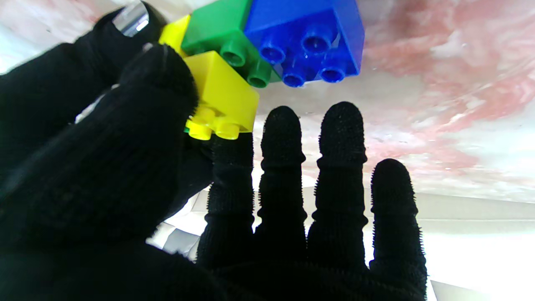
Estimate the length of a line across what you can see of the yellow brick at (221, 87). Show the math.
True size ~ 3.2 cm
Opposite edges: (221, 57), (223, 138)
Apparent size = sqrt((223 - 221)**2 + (138 - 57)**2) = 81 px
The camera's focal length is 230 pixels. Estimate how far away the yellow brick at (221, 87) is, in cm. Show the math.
Distance from the camera = focal length * true size / apparent size = 230 * 3.2 / 81 = 9.1 cm
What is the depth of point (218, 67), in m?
0.08
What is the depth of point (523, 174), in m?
0.21
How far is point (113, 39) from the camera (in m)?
0.10
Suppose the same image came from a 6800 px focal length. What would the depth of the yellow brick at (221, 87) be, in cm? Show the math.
Distance from the camera = focal length * true size / apparent size = 6800 * 3.2 / 81 = 268.6 cm
